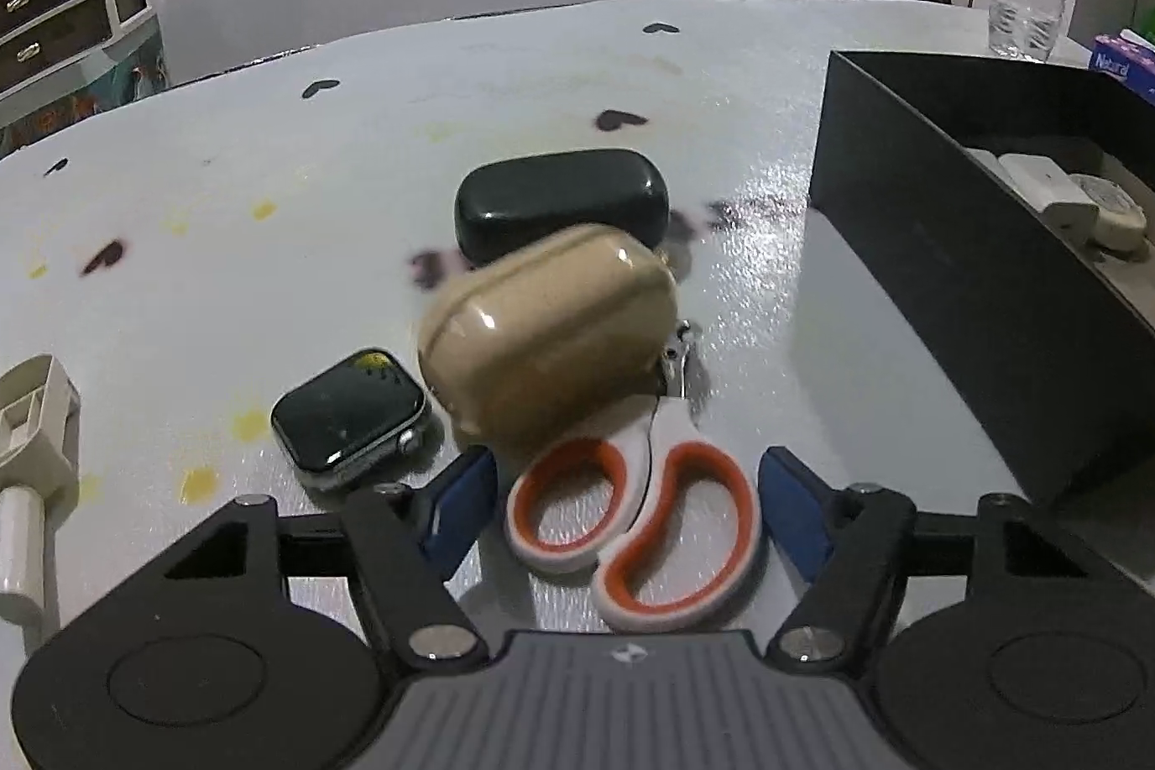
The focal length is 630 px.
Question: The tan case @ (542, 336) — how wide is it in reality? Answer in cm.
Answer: Approximately 4.8 cm

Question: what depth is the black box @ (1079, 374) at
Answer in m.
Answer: Approximately 0.131 m

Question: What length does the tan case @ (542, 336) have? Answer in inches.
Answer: Approximately 2.8 in

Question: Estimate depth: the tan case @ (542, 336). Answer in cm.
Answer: Approximately 15.9 cm

